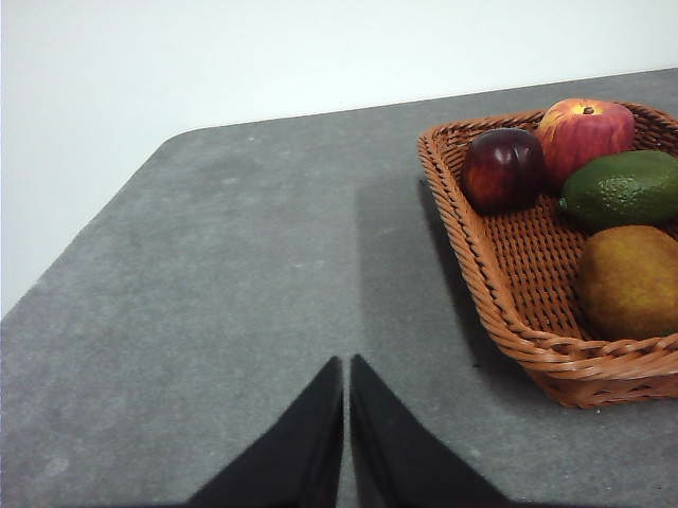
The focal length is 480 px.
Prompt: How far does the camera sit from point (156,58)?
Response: 0.664 m

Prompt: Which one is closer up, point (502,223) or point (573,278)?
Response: point (573,278)

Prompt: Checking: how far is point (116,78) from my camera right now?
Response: 0.675 m

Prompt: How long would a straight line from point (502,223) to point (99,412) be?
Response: 0.300 m

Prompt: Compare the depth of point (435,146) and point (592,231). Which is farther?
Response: point (435,146)

